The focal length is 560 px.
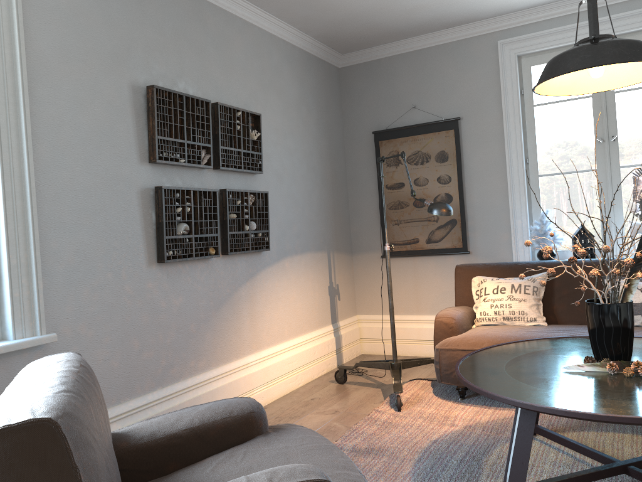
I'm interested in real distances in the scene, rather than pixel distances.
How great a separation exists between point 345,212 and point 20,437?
413 centimetres

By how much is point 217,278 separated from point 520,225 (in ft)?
8.07

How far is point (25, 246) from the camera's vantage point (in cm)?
234

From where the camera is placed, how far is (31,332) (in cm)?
234

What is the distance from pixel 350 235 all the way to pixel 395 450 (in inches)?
104

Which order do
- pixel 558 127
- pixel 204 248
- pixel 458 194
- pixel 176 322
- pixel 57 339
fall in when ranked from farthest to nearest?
pixel 458 194, pixel 558 127, pixel 204 248, pixel 176 322, pixel 57 339

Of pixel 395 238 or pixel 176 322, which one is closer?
pixel 176 322

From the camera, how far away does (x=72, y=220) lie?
2573 mm

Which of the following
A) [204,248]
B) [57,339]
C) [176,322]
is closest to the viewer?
[57,339]

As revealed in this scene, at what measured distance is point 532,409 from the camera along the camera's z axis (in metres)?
1.88

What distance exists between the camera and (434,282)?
4.80m

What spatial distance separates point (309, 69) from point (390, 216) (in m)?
1.44

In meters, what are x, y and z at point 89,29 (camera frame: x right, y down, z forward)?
(-1.13, -1.02, 2.72)

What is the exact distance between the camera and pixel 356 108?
509cm

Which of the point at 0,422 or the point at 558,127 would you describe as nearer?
the point at 0,422

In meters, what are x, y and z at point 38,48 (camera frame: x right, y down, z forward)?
(-1.26, -0.84, 2.48)

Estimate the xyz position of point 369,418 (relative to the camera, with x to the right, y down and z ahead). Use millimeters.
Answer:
(280, 1045, 3203)

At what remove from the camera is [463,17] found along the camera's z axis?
14.3 ft

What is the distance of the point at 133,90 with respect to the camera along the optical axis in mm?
2952

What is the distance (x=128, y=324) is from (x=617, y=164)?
3.58 metres

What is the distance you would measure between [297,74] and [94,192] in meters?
2.29

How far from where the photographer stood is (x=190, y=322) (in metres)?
3.22

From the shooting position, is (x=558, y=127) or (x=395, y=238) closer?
(x=558, y=127)
